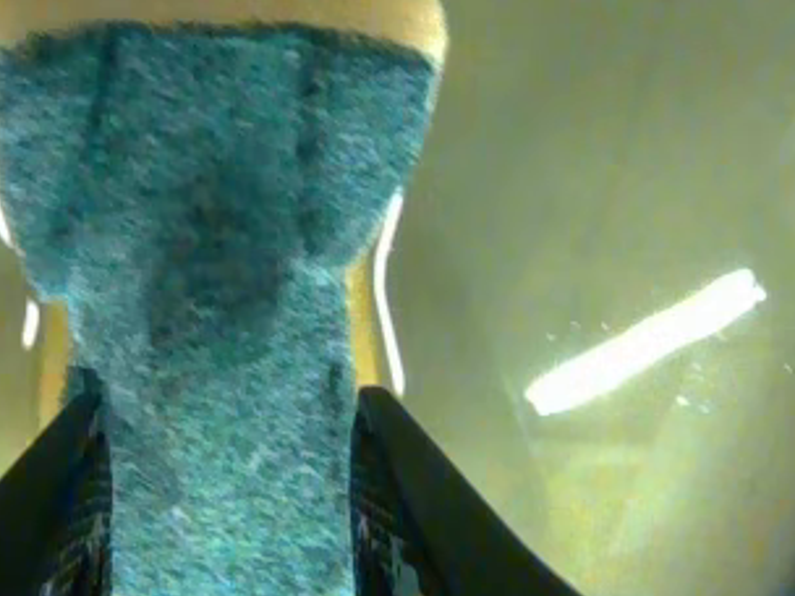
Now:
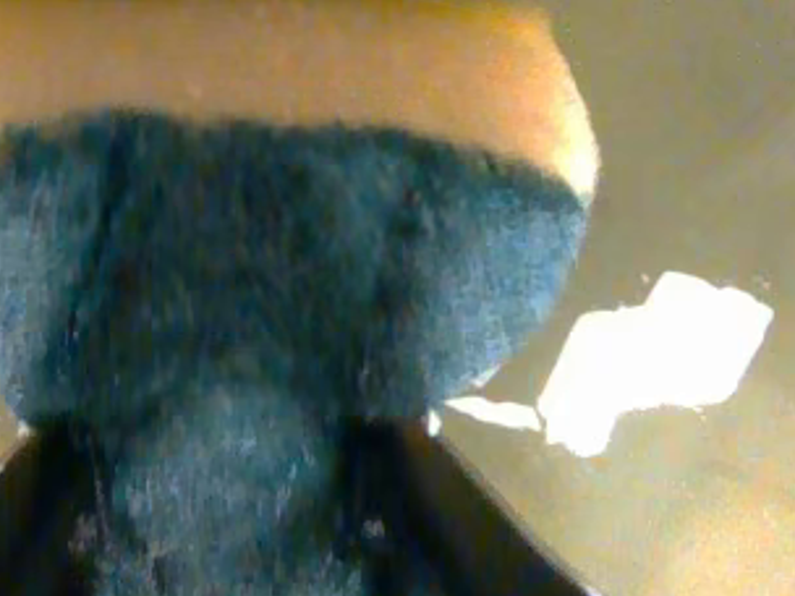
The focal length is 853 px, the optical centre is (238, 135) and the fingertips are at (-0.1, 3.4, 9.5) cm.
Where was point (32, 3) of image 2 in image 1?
out of view
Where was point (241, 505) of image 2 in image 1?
[210, 326]
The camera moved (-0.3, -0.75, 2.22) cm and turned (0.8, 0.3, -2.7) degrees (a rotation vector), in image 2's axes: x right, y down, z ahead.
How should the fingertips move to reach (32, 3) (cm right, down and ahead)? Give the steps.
Match in image 1: out of view, so can't triangulate
Depth by eye ≈ 7.8 cm
Right of the camera = (x - centre x) × depth / focal length = (32 - 238) × 7.8 / 853 = -1.9 cm
Down from the camera = (y - centre y) × depth / focal length = (3 - 135) × 7.8 / 853 = -1.2 cm
From the fingertips = (right, down, depth) - fingertips = (-1.9, -1.2, 7.8) - (-0.1, 3.4, 9.5) = (-1.8, -4.6, -1.7) cm
Would the fingertips close on that exact spot? no
